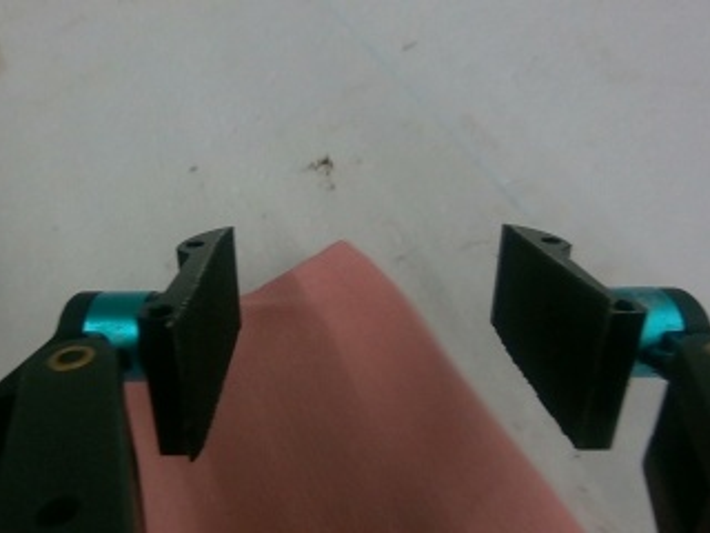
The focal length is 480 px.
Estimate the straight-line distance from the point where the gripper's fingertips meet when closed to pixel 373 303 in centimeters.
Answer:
2.4

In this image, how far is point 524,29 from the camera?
6.91 inches

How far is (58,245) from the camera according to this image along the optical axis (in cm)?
14.9

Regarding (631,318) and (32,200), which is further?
(32,200)

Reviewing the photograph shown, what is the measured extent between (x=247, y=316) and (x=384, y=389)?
43 mm

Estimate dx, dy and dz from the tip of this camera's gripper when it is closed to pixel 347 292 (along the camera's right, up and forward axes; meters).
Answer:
(-0.003, -0.001, 0.025)

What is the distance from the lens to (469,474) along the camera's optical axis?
0.385 feet

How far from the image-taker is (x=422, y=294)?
0.14 meters

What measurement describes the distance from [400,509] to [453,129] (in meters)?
0.11

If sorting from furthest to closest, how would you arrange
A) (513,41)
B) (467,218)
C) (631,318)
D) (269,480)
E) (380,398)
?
(513,41), (467,218), (380,398), (269,480), (631,318)

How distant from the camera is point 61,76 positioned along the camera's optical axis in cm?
17.9

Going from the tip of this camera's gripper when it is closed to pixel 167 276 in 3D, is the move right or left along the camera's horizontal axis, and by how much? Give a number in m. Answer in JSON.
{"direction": "left", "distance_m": 0.057}

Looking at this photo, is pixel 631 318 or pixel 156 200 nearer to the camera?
pixel 631 318

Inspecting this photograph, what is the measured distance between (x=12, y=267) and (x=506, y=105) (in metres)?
0.17

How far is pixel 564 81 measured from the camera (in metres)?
0.17

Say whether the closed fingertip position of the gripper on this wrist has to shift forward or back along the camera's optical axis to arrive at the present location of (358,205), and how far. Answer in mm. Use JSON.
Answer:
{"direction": "forward", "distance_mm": 37}

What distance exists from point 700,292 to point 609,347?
0.08m

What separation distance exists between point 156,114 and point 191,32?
0.135ft

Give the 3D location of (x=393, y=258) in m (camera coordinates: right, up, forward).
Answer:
(0.011, 0.002, 0.142)

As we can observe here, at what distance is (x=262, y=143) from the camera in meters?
0.16

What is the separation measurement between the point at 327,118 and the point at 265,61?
37 millimetres

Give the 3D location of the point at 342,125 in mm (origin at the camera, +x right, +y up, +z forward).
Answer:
(-4, 47, 162)

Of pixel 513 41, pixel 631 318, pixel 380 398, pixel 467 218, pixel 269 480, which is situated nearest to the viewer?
pixel 631 318

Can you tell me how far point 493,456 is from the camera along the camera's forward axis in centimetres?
11.9

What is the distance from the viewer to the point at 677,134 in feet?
0.51

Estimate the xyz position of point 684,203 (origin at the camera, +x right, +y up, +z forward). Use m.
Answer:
(0.094, 0.018, 0.145)

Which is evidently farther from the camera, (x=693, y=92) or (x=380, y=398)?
(x=693, y=92)
